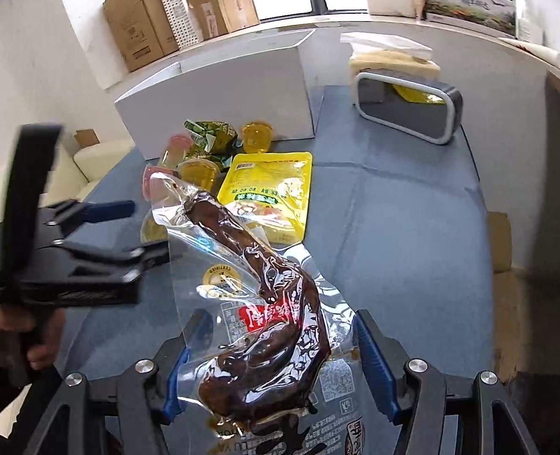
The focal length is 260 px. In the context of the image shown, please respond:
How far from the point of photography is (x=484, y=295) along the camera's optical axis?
13.8cm

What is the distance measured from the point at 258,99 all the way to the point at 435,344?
295 millimetres

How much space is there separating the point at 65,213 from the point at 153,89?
0.678 ft

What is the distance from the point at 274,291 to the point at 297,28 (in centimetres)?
57.2

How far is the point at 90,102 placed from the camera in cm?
81.4

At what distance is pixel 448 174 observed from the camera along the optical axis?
22.1 centimetres

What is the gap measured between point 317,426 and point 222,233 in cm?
9.2

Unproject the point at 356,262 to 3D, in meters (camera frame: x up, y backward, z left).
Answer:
(-0.025, -0.181, -0.055)

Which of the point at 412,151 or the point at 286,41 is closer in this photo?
the point at 412,151

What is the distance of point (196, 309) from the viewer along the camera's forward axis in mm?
99

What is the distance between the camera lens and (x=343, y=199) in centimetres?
22.6

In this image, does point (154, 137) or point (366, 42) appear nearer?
point (366, 42)

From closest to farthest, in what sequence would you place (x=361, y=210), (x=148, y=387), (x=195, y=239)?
(x=148, y=387) → (x=195, y=239) → (x=361, y=210)

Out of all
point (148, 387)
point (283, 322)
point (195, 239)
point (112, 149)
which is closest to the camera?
point (148, 387)

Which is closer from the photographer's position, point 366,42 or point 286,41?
point 366,42

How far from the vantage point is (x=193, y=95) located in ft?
0.939

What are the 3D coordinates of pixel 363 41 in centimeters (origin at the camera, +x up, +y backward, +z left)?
(26.5, -28.4, -11.6)

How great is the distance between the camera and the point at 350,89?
422 millimetres

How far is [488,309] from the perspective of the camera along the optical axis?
13.1cm

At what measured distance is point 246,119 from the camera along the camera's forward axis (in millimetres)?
304

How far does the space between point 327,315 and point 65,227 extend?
21.3cm

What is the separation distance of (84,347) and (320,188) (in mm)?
276

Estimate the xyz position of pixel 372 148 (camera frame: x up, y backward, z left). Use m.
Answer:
(0.091, -0.272, -0.105)
